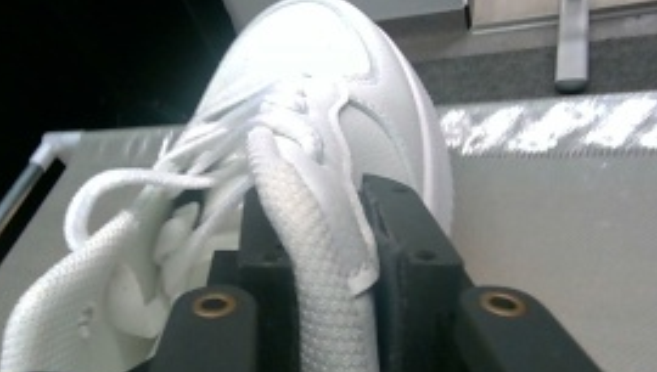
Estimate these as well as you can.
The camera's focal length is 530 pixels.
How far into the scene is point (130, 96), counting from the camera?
1339 mm
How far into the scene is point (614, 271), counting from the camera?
175 mm
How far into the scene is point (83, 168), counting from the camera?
303 mm
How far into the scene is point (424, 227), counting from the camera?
88 mm
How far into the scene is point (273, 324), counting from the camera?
79 mm
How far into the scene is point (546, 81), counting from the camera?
1400 mm
